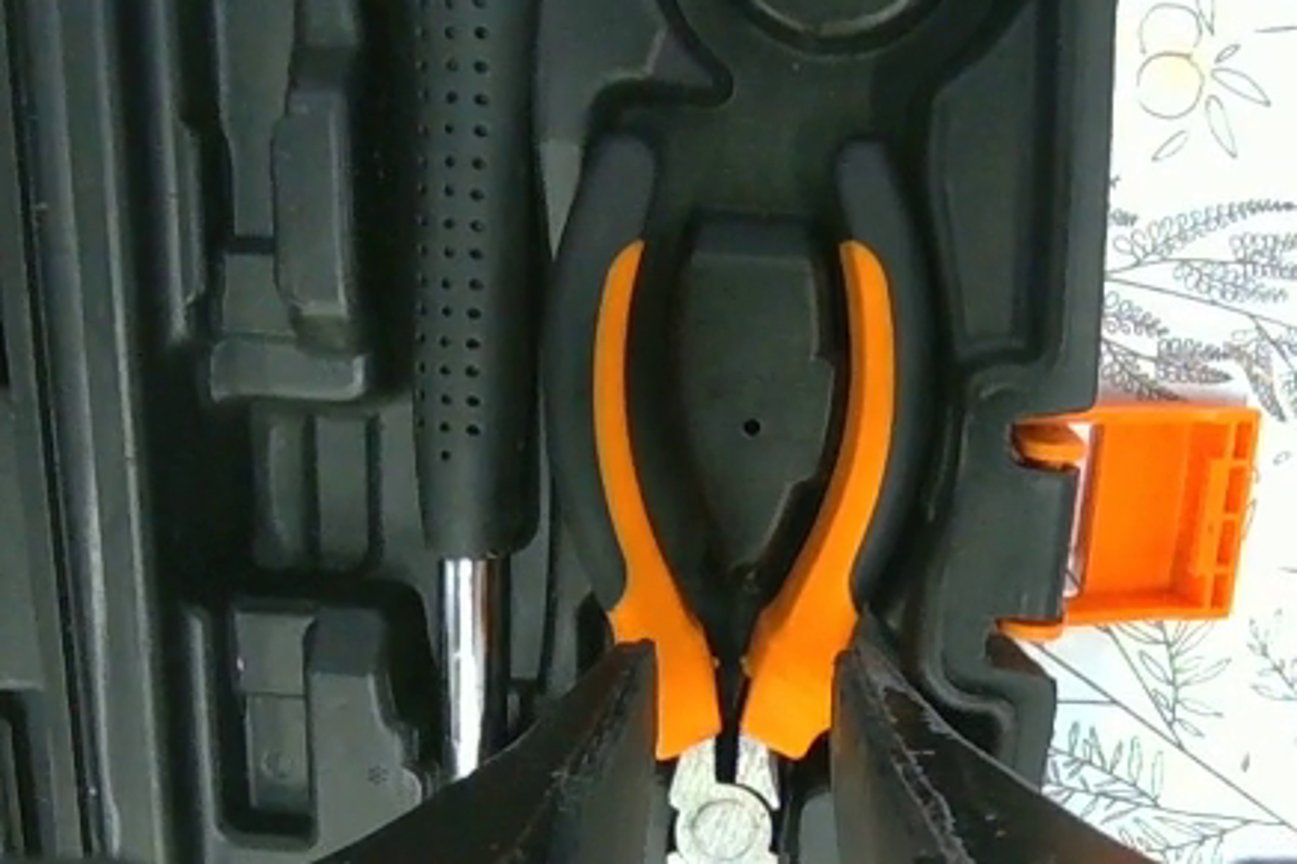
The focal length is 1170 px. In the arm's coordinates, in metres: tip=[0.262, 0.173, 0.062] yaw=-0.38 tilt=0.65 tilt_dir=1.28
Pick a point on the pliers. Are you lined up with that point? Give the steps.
Pliers: at (725, 826)
Spot straight below the gripper: (758, 592)
Offset right in the picture ≈ -0.005 m
Offset up in the picture ≈ -0.036 m
Picture right, in the arm's axes = (cos(yaw), sin(yaw)) = (cos(-0.38), sin(-0.38)) = (0.929, -0.371)
Picture up, in the arm's axes = (-sin(yaw), cos(yaw)) = (0.371, 0.929)
Move = offset right * picture right + offset up * picture up = -0.005 * (0.929, -0.371) + (-0.036) * (0.371, 0.929) = (-0.018, -0.032) m
Target = tip + move = (0.262, 0.173) + (-0.018, -0.032) = (0.244, 0.141) m
Distance to move = sqrt((-0.018)^2 + (-0.032)^2) = 0.037 m
Lined up (within 0.02 m)? 0.037 >= 0.02, so no
